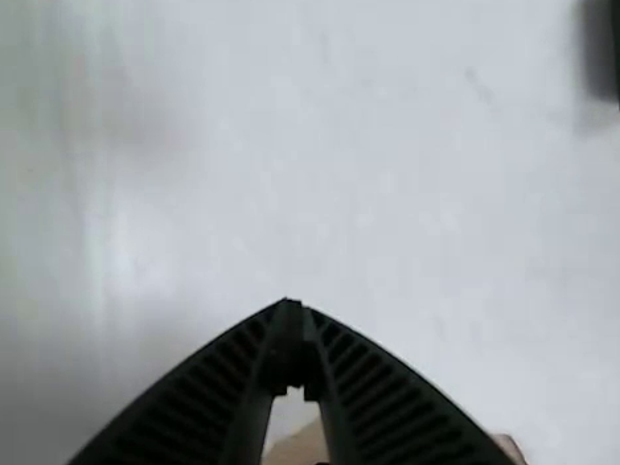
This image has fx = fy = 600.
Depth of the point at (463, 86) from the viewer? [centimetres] ~16.5 cm
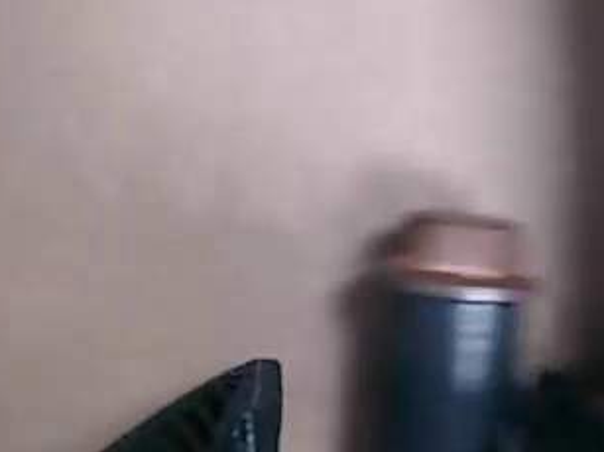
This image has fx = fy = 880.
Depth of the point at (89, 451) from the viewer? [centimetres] ~13.7 cm
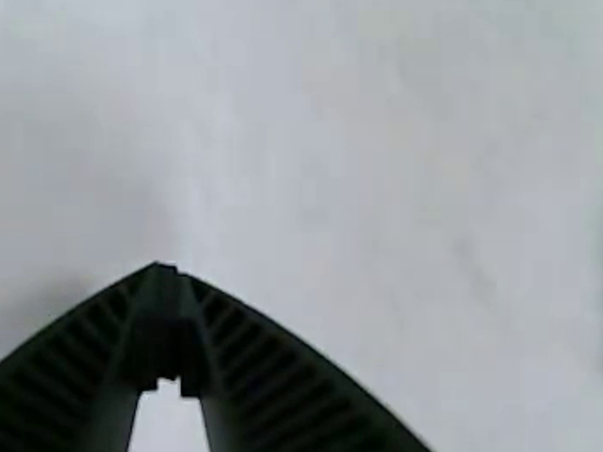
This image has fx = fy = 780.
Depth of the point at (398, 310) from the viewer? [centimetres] ~14.8 cm
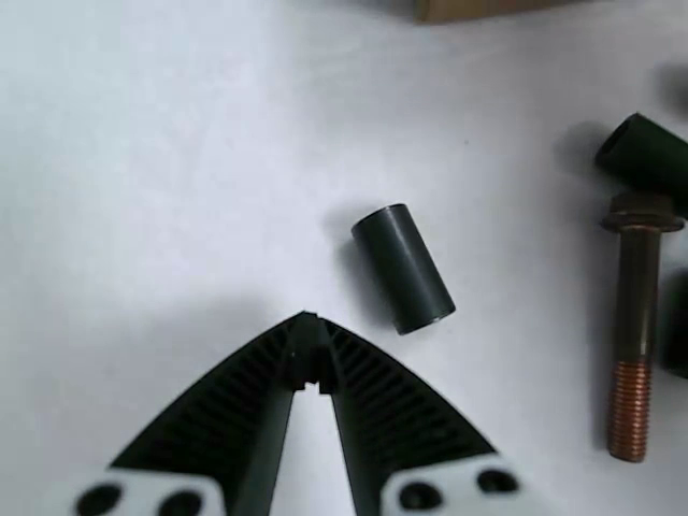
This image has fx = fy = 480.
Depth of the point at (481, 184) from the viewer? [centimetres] ~15.5 cm
